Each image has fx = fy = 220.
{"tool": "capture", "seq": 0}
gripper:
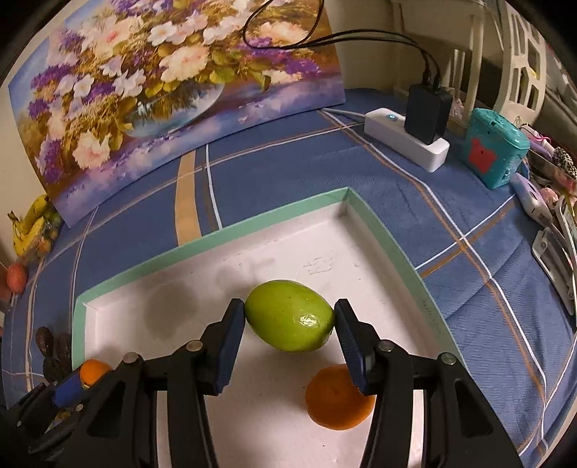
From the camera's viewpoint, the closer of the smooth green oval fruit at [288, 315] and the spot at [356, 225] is the smooth green oval fruit at [288, 315].
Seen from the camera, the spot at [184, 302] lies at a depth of 6.4 inches.
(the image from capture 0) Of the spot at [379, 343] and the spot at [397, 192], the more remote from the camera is the spot at [397, 192].
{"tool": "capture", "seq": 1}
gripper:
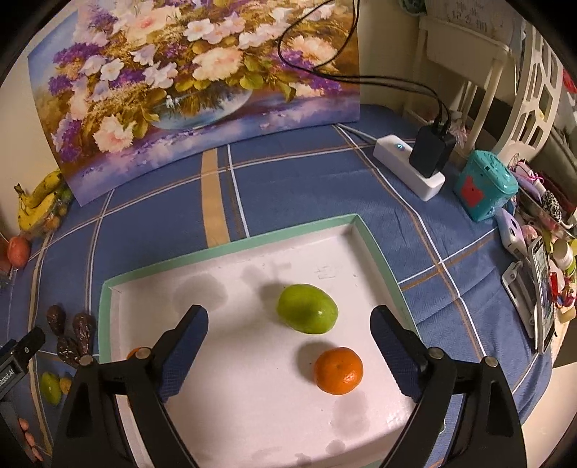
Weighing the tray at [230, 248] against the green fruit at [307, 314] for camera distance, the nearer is the green fruit.
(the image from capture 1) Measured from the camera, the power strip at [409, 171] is 10.2 inches away.
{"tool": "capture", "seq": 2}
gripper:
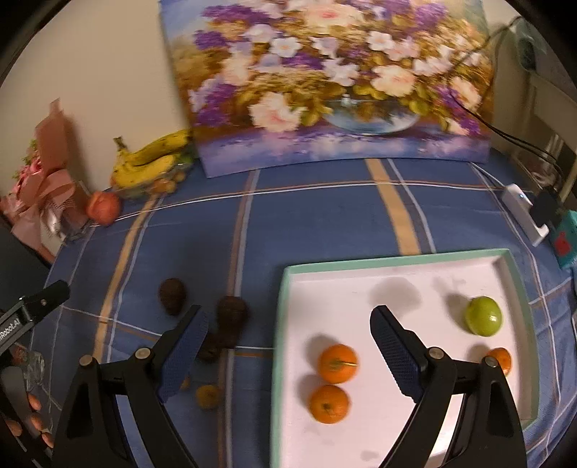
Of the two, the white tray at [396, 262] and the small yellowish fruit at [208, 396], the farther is the white tray.
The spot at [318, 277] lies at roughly 9.0 inches from the camera.
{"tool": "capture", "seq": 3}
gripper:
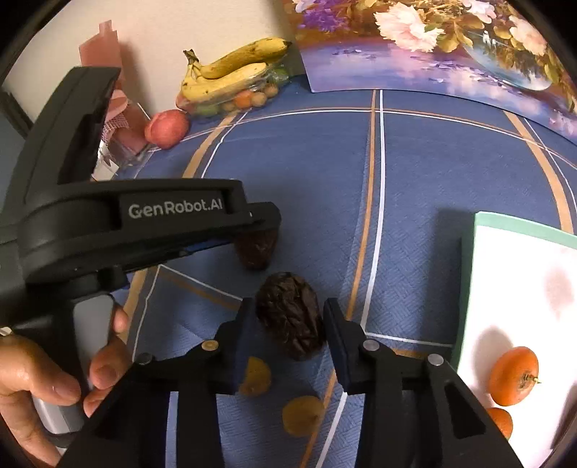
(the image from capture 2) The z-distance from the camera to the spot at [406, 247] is 9.2 inches.
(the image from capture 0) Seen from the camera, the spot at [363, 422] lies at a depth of 3.9 inches.
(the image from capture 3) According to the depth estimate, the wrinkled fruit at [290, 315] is 4.4 inches from the camera.
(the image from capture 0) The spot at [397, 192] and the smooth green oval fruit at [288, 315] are 6.4 inches apart.
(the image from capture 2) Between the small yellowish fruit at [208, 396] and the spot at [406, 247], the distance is 10.5 inches.
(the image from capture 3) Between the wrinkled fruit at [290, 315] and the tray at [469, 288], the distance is 3.8 inches.
